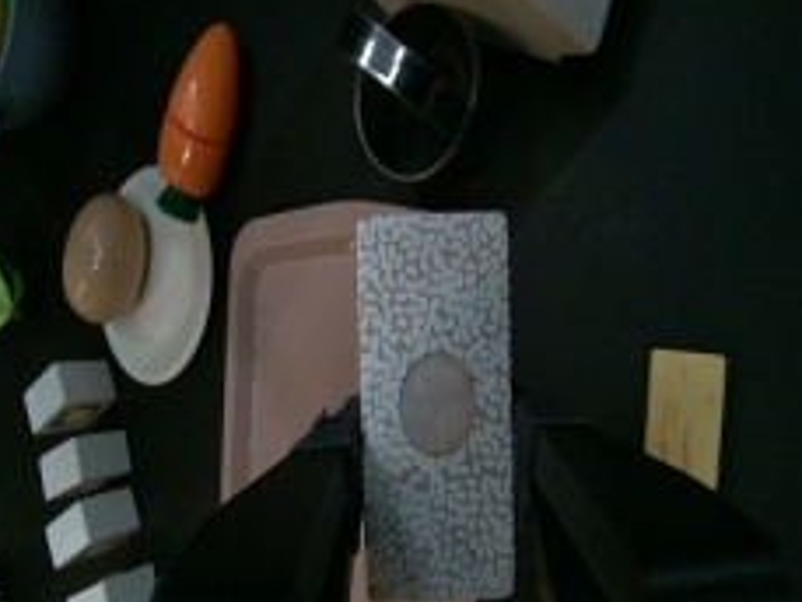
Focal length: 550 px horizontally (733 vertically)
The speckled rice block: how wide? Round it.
I'd say 3 cm.

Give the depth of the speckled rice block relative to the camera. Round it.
Estimated at 12 cm.

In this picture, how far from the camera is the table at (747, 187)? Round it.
It's roughly 21 cm from the lens.

